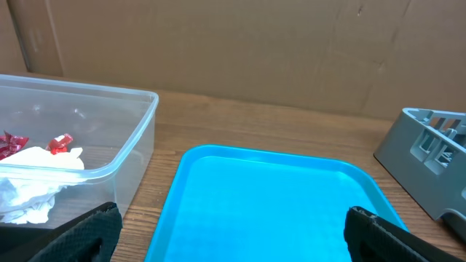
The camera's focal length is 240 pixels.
How far apart sideways are the gripper tips and the red wrapper at column 12, row 142, and in what direction (inches)? Return JSON. Use signs: + is right.
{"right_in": -11.7}

By how much should the gripper move forward to bring its tips level with the red wrapper at column 12, row 142 (inches)? Return JSON.
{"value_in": 8.0}

